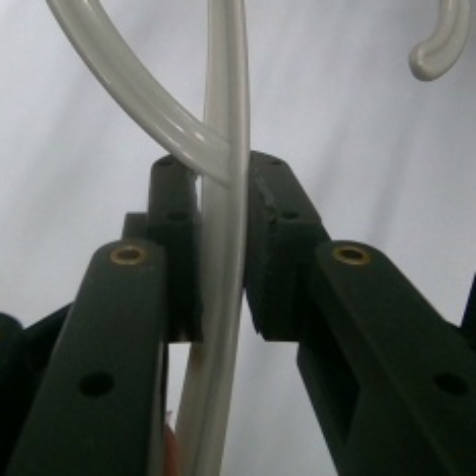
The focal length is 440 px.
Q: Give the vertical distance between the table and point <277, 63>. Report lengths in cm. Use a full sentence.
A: Point <277, 63> is 0.0 centimetres above the table.
